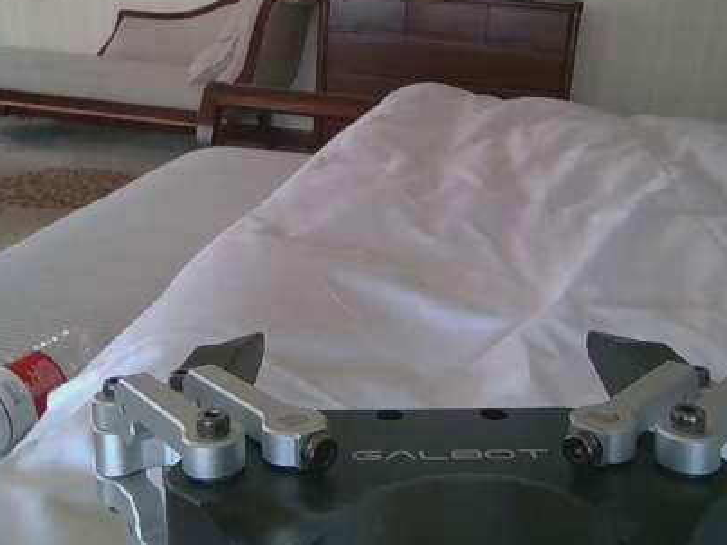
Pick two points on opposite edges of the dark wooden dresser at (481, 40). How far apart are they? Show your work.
True size ≈ 113.2 cm
Opposite edges: (320, 39), (576, 41)
Size in the image = √((576 - 320)² + (41 - 39)²) = 256 px
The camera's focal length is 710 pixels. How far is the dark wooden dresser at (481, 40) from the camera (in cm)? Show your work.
Depth = focal length · true size / size in the image = 710 · 113.2 / 256 = 314.0 cm
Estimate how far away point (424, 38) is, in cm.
316.1
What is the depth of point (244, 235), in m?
0.569
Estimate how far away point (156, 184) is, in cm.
139.9
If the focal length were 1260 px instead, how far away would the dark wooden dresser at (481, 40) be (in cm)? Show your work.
Depth = focal length · true size / size in the image = 1260 · 113.2 / 256 = 557.2 cm
